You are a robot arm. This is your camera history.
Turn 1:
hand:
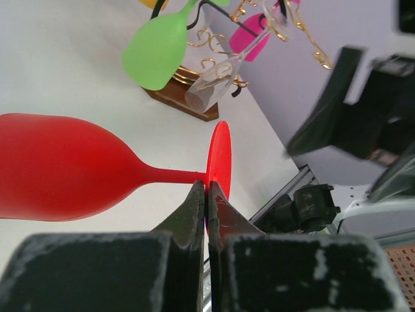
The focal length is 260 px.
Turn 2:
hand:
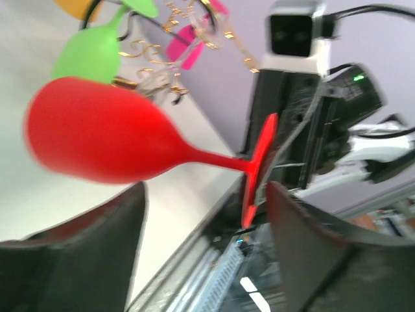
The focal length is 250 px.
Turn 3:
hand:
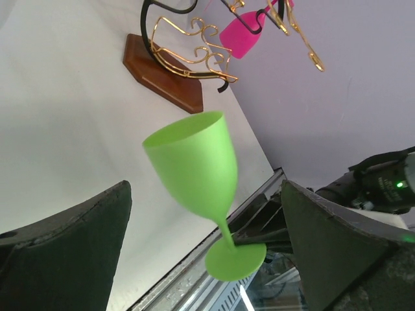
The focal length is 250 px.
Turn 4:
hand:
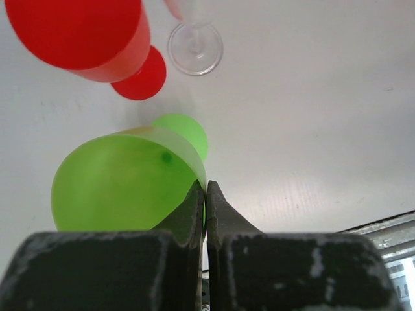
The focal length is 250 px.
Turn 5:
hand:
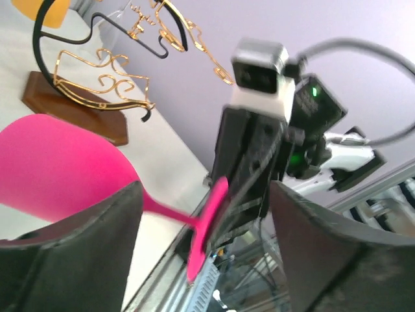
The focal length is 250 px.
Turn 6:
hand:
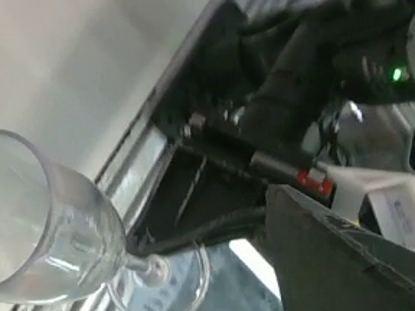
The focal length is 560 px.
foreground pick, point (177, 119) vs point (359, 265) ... Point (359, 265)
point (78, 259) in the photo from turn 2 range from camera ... 70 mm
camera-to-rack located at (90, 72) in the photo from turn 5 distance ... 656 mm
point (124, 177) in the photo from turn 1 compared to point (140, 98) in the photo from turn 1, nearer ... Point (124, 177) in the photo from turn 1
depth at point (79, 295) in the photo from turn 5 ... 78 mm
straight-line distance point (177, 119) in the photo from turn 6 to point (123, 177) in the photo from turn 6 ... 90 mm
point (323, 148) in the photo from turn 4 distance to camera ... 345 mm
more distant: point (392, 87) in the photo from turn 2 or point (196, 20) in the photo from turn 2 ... Point (392, 87) in the photo from turn 2
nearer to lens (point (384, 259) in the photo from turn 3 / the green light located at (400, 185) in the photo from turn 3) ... Point (384, 259) in the photo from turn 3
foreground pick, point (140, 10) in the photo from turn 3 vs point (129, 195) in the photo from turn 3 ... Point (129, 195) in the photo from turn 3
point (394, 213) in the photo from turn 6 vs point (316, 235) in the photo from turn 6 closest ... Point (316, 235) in the photo from turn 6
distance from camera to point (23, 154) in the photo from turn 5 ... 154 mm
